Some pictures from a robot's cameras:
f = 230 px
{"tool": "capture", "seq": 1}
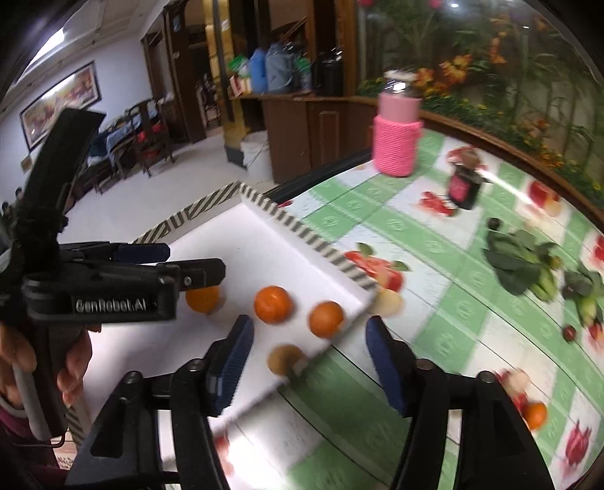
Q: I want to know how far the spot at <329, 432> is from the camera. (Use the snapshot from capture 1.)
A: About 13.9 cm
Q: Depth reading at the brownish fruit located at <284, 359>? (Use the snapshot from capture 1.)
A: About 15.7 cm
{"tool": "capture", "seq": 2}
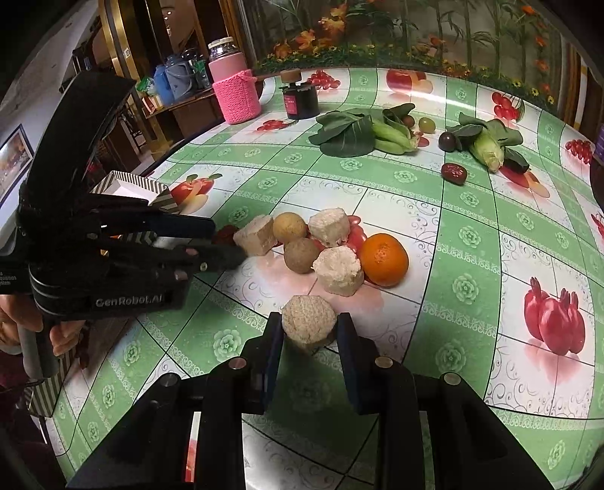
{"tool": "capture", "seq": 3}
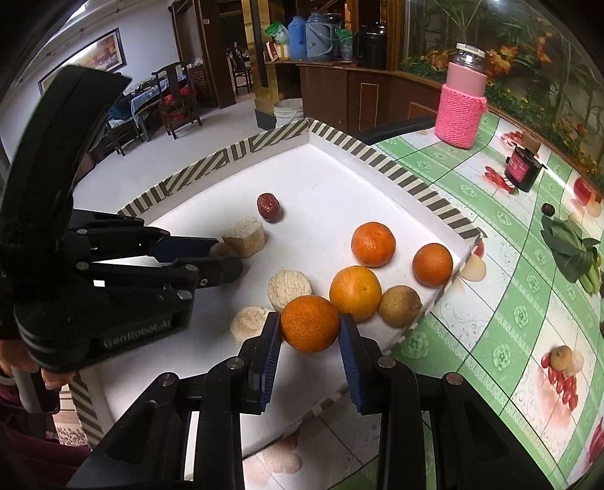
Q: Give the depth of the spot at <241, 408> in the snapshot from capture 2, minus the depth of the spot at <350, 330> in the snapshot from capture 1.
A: -13.6 cm
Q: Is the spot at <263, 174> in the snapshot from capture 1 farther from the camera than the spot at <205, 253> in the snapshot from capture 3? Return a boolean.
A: True
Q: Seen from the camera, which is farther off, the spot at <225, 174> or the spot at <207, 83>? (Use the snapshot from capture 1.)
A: The spot at <207, 83>
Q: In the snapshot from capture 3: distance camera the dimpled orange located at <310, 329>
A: About 10.6 cm
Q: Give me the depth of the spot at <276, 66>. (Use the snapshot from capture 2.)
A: About 95.8 cm
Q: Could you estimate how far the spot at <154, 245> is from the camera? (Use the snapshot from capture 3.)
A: About 12.8 cm
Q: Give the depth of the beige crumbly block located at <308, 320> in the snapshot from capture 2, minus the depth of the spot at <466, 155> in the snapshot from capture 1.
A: -14.7 cm
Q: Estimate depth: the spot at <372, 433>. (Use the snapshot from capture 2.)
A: About 9.0 cm
